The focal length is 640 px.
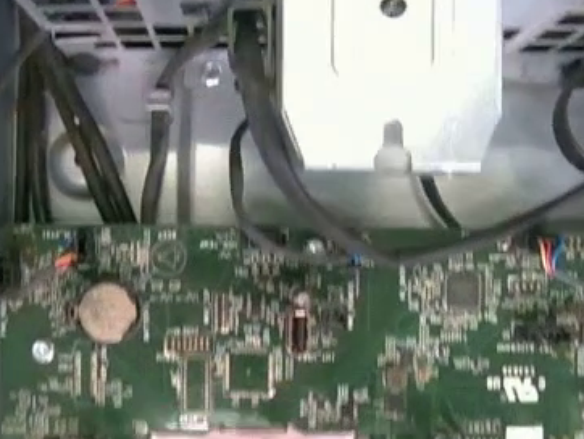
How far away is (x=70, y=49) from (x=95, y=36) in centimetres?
1.7

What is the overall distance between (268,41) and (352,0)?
23 millimetres

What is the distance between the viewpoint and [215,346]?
0.219 m

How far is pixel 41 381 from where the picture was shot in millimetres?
214

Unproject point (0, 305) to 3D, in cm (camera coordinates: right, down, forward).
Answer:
(-10.2, 3.0, 21.5)

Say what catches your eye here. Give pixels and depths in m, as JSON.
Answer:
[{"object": "drive cage", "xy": [389, 12], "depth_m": 0.147}, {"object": "green motherboard", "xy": [252, 352], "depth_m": 0.220}]

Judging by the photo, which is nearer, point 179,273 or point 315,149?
point 315,149

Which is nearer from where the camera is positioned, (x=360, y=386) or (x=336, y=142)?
(x=336, y=142)

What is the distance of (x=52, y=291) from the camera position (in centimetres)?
21.6

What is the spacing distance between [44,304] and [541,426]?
0.178 meters

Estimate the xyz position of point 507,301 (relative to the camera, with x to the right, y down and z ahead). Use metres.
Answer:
(0.074, 0.029, 0.228)

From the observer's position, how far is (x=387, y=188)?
0.790ft

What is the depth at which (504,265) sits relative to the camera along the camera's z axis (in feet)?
0.750

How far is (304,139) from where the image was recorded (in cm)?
14.3

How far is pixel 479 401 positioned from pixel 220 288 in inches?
3.88

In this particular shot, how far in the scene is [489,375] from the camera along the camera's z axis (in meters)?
0.226

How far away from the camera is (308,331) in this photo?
0.711 ft

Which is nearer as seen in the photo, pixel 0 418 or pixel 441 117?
pixel 441 117
